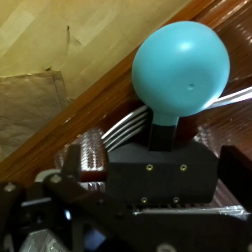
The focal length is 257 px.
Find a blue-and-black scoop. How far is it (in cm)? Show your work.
Position in the image: (177, 79)
Opposite edges: (140, 46), (204, 109)
Size in pixels = sqrt((204 - 140)^2 + (109 - 46)^2) = 90 px
Physical size: about 6.6 cm
Depth = focal length * physical size / size in pixels = 257 * 6.6 / 90 = 18.8 cm
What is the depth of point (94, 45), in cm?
35.4
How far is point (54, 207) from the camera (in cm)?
11.4
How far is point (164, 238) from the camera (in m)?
0.073
